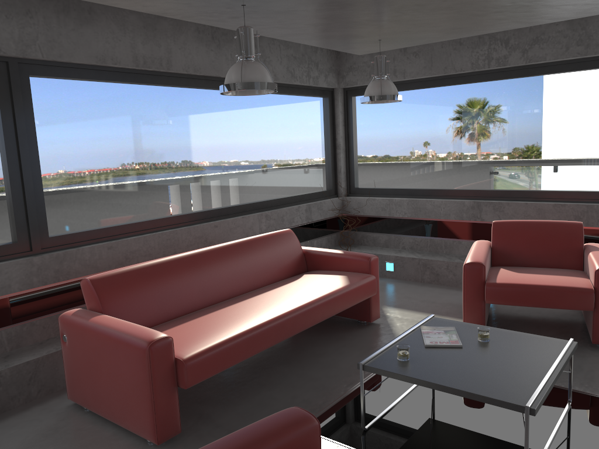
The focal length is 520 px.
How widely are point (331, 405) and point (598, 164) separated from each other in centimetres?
399

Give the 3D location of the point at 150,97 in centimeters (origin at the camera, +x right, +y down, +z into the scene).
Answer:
(-140, -119, 488)

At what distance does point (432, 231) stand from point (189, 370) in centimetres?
424

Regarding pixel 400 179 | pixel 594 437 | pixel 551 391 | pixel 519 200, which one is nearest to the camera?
pixel 594 437

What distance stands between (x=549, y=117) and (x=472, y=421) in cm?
383

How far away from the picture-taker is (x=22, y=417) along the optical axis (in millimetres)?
3484

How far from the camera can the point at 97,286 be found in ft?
11.7

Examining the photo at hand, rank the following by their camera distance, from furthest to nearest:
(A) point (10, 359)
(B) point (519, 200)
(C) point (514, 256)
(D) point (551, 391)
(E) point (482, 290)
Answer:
1. (B) point (519, 200)
2. (C) point (514, 256)
3. (E) point (482, 290)
4. (A) point (10, 359)
5. (D) point (551, 391)

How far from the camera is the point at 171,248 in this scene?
4991 mm

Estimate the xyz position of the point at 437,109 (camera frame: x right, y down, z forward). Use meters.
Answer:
(1.71, -1.43, 6.43)

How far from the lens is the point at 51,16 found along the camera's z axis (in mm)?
3972

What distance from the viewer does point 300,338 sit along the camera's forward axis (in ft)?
15.3

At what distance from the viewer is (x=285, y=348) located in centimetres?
445

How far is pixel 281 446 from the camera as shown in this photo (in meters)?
1.90

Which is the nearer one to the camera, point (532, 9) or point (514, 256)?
point (532, 9)

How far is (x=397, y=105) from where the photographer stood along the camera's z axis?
6.76 metres

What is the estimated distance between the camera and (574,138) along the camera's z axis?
555 cm

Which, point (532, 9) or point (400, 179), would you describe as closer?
point (532, 9)

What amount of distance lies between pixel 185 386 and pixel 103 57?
2841mm

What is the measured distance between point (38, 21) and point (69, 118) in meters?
0.76

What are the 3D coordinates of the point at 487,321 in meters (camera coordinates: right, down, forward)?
(1.76, 0.91, 4.87)

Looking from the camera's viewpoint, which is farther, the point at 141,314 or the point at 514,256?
the point at 514,256

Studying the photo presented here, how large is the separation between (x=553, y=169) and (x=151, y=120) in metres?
4.30
